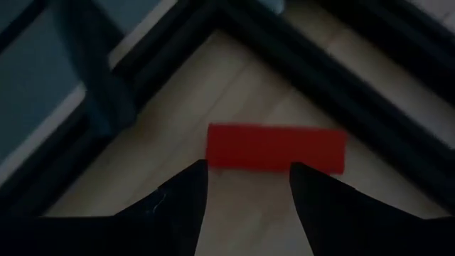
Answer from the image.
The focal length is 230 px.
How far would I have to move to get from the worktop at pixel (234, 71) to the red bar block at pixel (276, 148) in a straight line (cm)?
5.5 centimetres
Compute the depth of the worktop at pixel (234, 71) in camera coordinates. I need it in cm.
14.6 centimetres
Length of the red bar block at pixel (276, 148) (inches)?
2.9 inches
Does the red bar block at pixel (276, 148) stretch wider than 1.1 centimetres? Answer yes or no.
yes
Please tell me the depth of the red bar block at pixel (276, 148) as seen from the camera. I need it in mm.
126 millimetres
